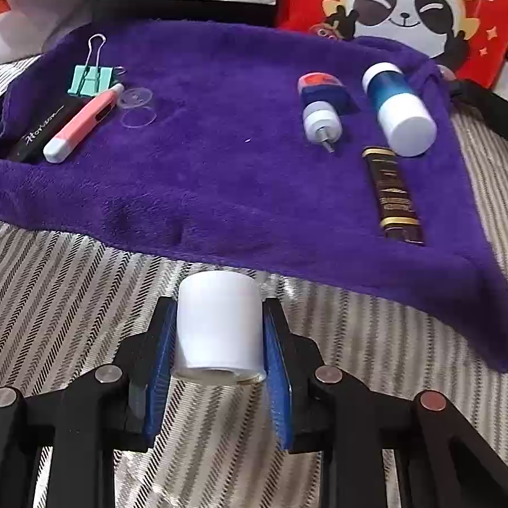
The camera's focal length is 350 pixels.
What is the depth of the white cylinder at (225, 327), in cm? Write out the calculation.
True size ≈ 2.5 cm
Endpoints: (176, 327), (262, 327)
Apparent size = 262 - 176 = 86 px
Distance = focal length × true size / apparent size = 350 × 2.5 / 86 = 10.2 cm
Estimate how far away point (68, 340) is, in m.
0.15
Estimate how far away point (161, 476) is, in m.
0.11
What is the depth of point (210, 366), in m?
0.09
